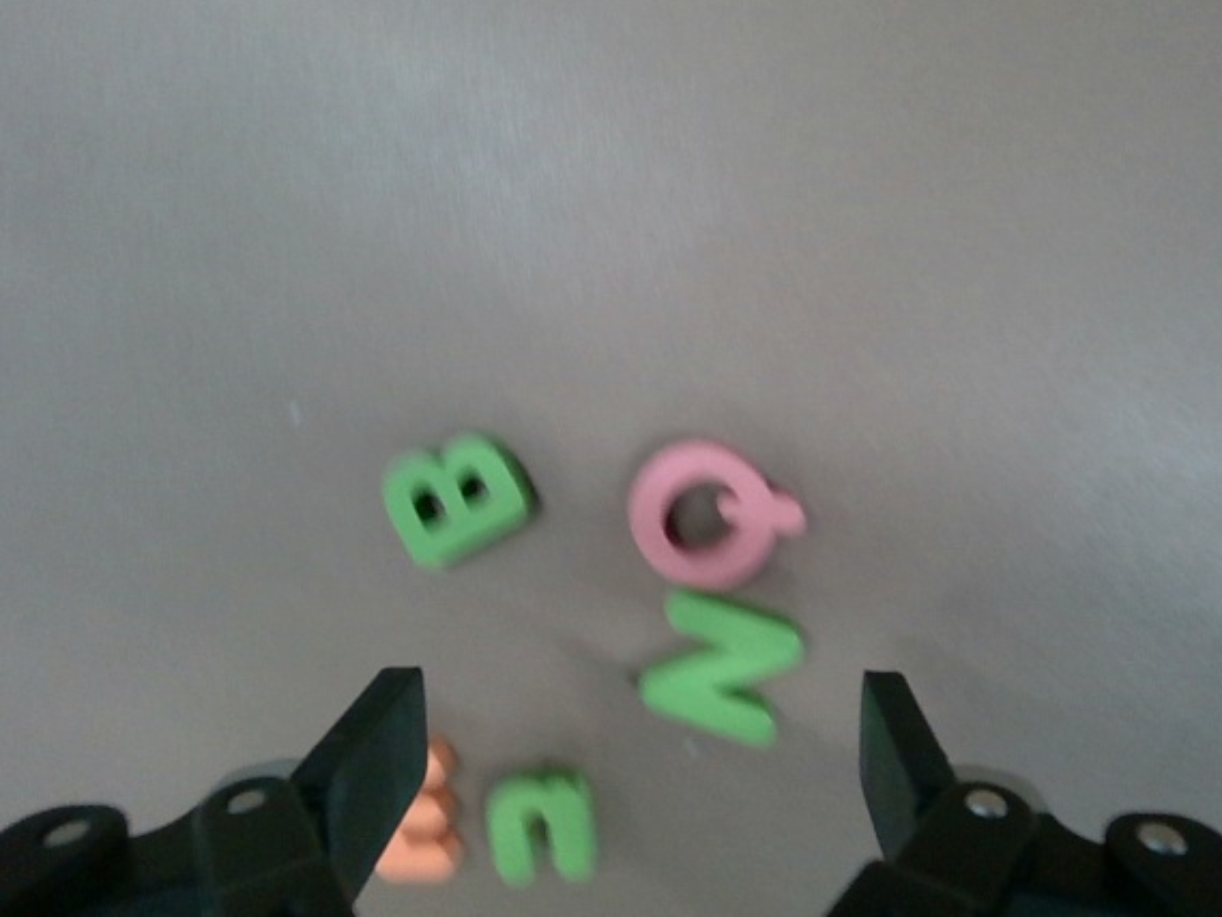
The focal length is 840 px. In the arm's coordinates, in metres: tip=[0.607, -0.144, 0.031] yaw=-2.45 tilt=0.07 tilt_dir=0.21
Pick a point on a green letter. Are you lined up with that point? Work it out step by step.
Green letter: at (699, 690)
Going straight down, the gripper lands at: (659, 666)
Offset right in the image ≈ 0.010 m
Offset up in the image ≈ -0.005 m
Image right, in the arm's axes = (cos(yaw), sin(yaw)) = (cos(-2.45), sin(-2.45)) = (-0.770, -0.638)
Image up, in the arm's axes = (-sin(yaw), cos(yaw)) = (0.638, -0.770)
Move = offset right × image right + offset up × image up = 0.010 × (-0.770, -0.638) + (-0.005) × (0.638, -0.770) = (-0.011, -0.003) m
Target = tip + move = (0.607, -0.144) + (-0.011, -0.003) = (0.596, -0.147) m
Distance to move = √((-0.011)² + (-0.003)²) = 0.011 m
Lined up (within 0.02 m)? 0.011 < 0.02, so yes
